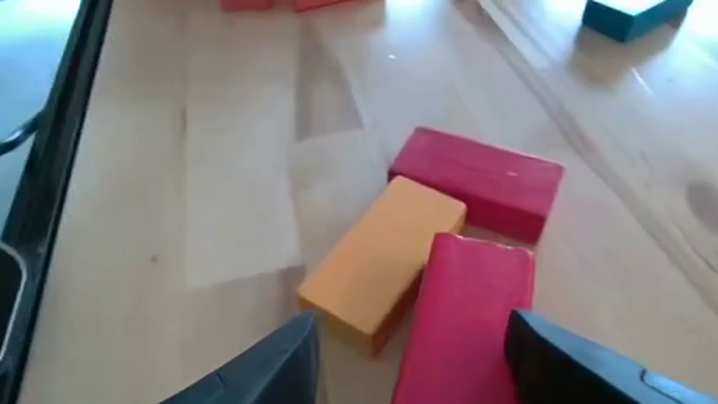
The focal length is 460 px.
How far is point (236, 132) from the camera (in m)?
0.213
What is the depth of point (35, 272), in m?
0.165
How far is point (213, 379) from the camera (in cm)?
7.2
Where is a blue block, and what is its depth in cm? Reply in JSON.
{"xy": [623, 20], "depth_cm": 23.5}
